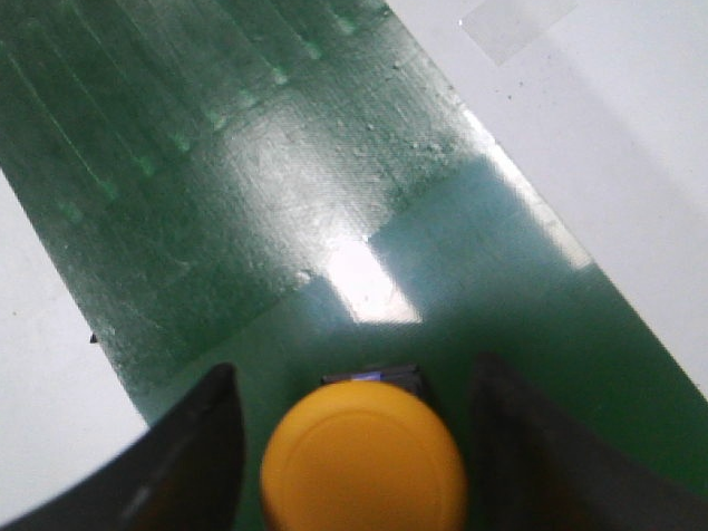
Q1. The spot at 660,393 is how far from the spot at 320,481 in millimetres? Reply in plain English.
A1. About 111 mm, straight-line.

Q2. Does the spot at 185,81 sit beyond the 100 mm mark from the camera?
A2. yes

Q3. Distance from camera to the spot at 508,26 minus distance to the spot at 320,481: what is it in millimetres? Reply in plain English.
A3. The spot at 508,26 sits 152 mm further back.

